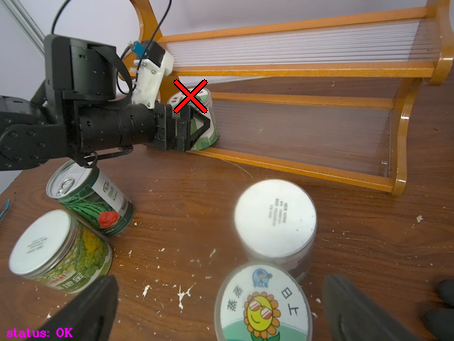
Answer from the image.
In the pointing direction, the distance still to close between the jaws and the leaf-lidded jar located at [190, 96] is 36.5 cm.
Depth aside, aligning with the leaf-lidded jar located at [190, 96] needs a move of 3.9 cm left and 0.2 cm up.
